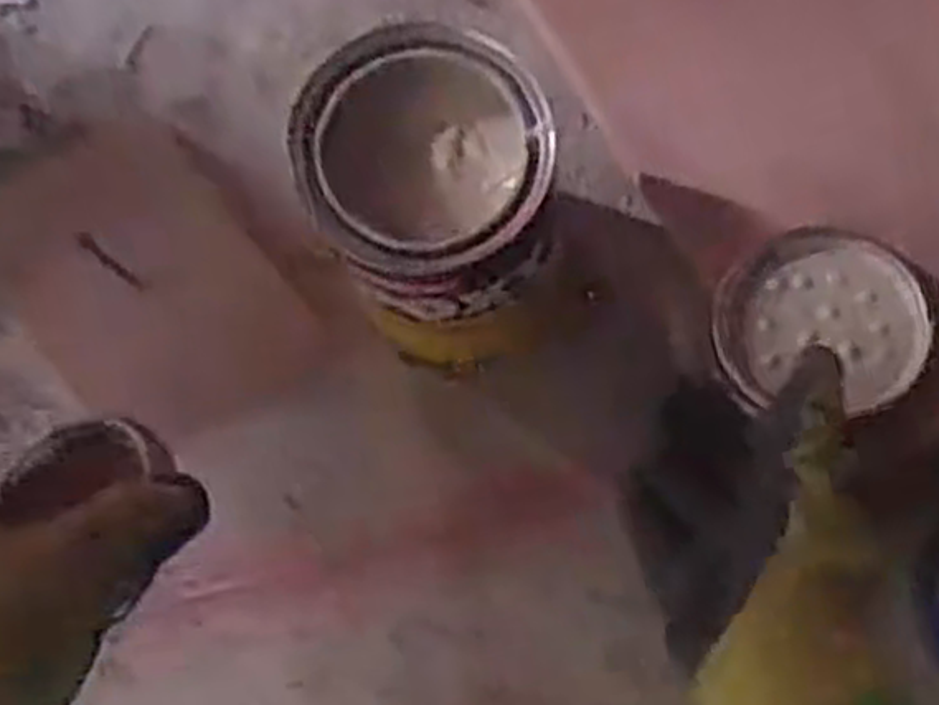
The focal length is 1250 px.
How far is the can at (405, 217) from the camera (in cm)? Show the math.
Edges: (430, 22), (432, 368)
Actual span: about 15.4 cm
Apparent span = sqrt((432 - 430)^2 + (368 - 22)^2) = 346 px
Depth = focal length * actual span / apparent span = 1250 * 15.4 / 346 = 55.6 cm
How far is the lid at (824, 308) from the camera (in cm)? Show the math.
Edges: (713, 322), (936, 322)
Actual span: about 9.6 cm
Apparent span = 936 - 713 = 223 px
Depth = focal length * actual span / apparent span = 1250 * 9.6 / 223 = 53.8 cm
